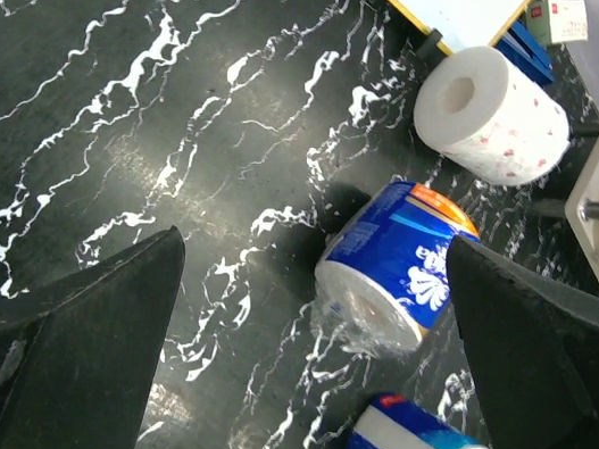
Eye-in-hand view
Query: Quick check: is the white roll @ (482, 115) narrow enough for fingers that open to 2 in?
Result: No
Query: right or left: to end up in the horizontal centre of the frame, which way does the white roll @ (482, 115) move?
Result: Left
